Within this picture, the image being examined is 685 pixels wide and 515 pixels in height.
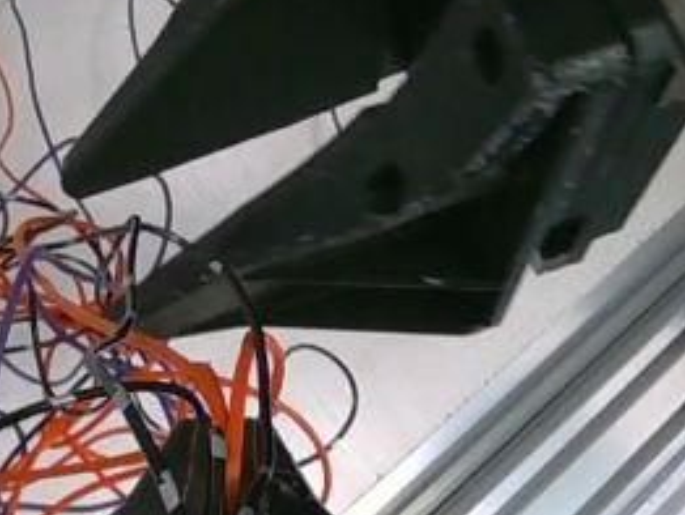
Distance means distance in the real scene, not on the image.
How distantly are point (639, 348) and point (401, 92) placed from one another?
40.1cm

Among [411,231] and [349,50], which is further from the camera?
[349,50]

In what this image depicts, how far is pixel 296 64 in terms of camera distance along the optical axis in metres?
0.218

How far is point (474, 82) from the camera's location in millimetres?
147

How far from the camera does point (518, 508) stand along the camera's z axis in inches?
19.23

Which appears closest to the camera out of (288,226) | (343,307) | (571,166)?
(571,166)

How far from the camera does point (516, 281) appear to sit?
20.2cm

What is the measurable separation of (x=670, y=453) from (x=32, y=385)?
323 mm

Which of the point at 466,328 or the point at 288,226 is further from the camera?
the point at 466,328

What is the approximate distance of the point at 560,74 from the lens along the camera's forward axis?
0.435 feet

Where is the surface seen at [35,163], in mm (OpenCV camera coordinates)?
(-124, -38, 405)

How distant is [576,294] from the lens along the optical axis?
0.518 metres

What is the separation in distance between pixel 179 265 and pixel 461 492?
31.0 cm

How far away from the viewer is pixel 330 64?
223 millimetres

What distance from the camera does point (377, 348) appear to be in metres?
0.466

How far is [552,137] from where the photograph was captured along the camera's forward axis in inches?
6.01

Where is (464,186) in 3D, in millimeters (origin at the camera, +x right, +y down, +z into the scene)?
(18, -10, 159)

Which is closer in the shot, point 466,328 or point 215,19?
point 215,19

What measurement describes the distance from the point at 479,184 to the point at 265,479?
65 mm

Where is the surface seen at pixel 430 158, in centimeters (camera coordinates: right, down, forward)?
(1.3, -1.5, 15.9)

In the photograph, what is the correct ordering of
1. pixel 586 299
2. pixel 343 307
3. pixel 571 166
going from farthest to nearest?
pixel 586 299
pixel 343 307
pixel 571 166

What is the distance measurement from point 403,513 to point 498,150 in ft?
1.118

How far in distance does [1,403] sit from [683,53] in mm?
315
